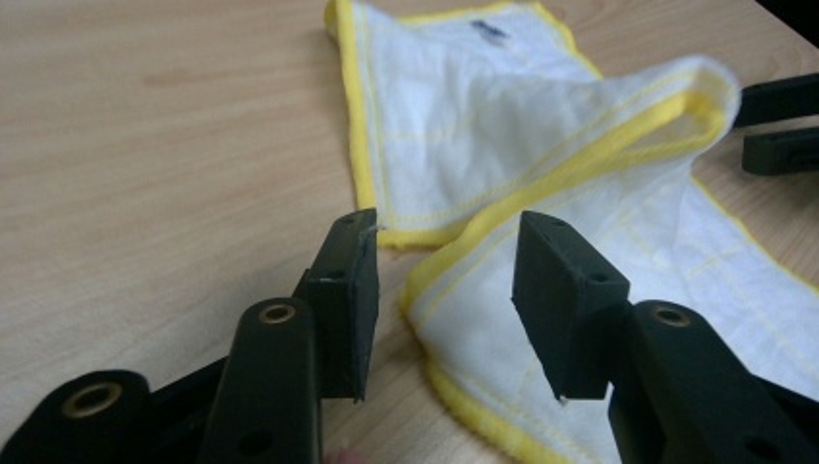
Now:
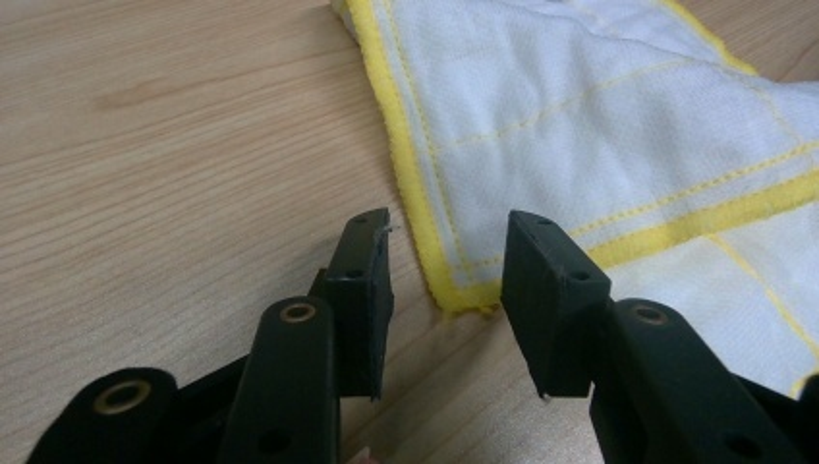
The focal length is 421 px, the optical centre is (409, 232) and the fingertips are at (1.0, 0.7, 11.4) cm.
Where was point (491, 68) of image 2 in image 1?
[429, 91]
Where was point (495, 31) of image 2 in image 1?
[436, 66]
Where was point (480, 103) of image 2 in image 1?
[418, 113]
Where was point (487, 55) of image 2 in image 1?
[428, 81]
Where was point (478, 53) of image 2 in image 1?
[422, 79]
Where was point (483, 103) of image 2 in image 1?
[420, 114]
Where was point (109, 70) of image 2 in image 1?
[153, 56]
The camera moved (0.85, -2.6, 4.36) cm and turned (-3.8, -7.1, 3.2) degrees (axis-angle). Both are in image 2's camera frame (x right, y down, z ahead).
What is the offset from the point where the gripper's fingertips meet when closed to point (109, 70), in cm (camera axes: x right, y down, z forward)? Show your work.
Same point in image 1: (153, 56)
Lens distortion: small
Without the rotation = (153, 56) rotated by (3.8, 7.1, -3.2) degrees = (204, 48)
Parallax in x = 204 - 109 = 95 px
Pixels from centre = 204 - 409 = -205 px
Depth = (focal length · move right - pixels from centre · move ahead) / parallax = (421 · 0.85 - (-205) · 4.36) / 95 = (357.85 - (-893.8)) / 95 = 1251.65 / 95 = 13.2 cm
Right of the camera = (x - centre x) · depth / focal length = (109 - 409) · 13.2 / 421 = -9.4 cm
Down from the camera = (y - centre y) · depth / focal length = (70 - 232) · 13.2 / 421 = -5.1 cm
From the fingertips = (right, down, depth) - fingertips = (-9.4, -5.1, 13.2) - (1.0, 0.7, 11.4) = (-10.4, -5.8, 1.8) cm
Is that point where the fingertips would close? no
